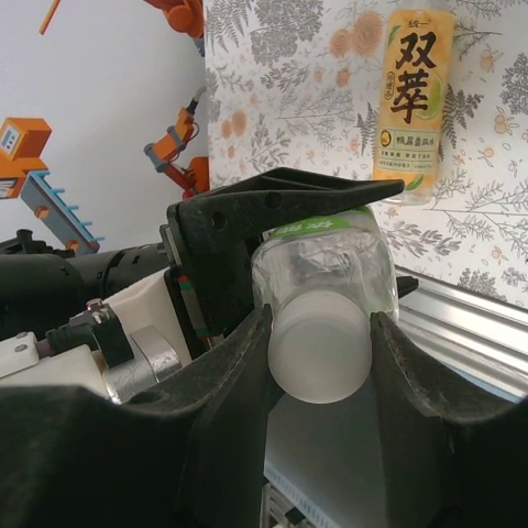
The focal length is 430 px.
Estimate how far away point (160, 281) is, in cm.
18.5
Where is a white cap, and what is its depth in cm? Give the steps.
Position in the image: (317, 373)
Edge pixels: (319, 289), (319, 403)
Size in pixels = 403 - 289 = 114 px
Physical size ≈ 3.6 cm
Depth = focal length * physical size / size in pixels = 430 * 3.6 / 114 = 13.6 cm
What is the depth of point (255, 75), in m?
0.638
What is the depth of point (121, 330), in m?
0.140
